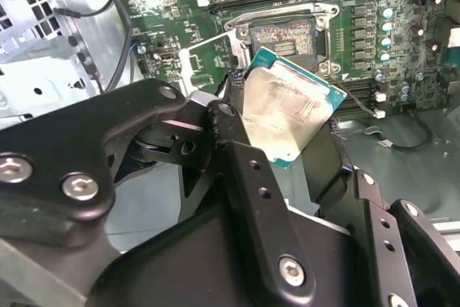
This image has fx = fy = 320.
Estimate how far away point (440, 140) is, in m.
0.297
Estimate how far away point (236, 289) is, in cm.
6.1
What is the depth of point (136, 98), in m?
0.092
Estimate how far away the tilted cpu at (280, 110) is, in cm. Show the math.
Real span ≈ 4.0 cm
Edges: (244, 90), (317, 131)
Span in pixels = sqrt((317 - 244)^2 + (131 - 90)^2) = 84 px
Distance = focal length * real span / span in pixels = 320 * 4.0 / 84 = 15.2 cm
